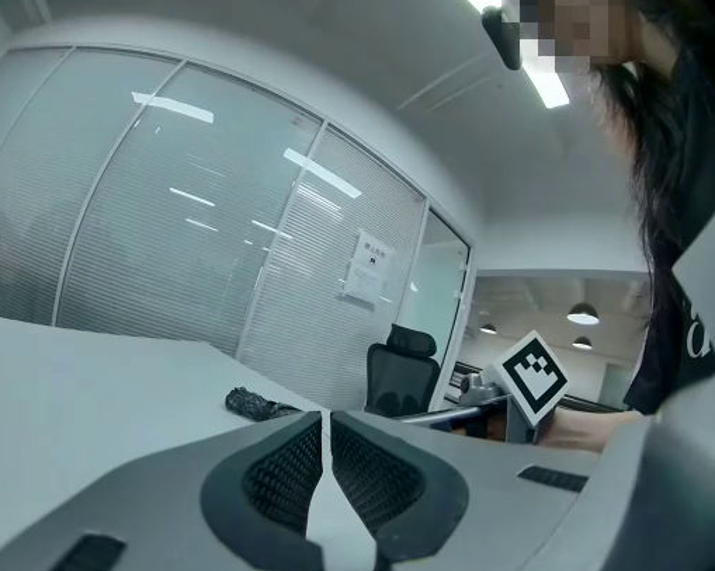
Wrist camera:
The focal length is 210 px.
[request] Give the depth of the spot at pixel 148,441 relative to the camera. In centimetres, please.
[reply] 18.2
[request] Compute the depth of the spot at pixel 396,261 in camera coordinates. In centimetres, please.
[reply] 163.5
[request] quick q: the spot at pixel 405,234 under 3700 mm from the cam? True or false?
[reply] true
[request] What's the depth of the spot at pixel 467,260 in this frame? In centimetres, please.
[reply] 232.7
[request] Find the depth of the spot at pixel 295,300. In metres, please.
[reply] 1.176
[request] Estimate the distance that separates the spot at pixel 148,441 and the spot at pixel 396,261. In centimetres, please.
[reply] 164.0
